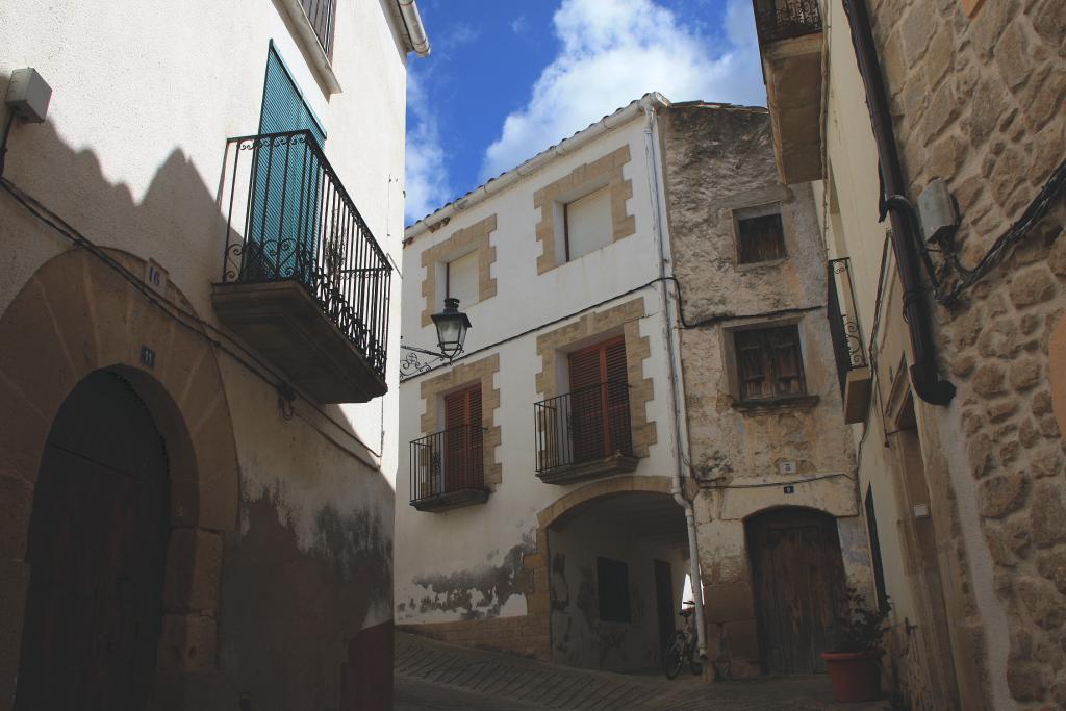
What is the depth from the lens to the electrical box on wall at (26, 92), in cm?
356.2
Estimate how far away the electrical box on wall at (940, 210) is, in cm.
414.8
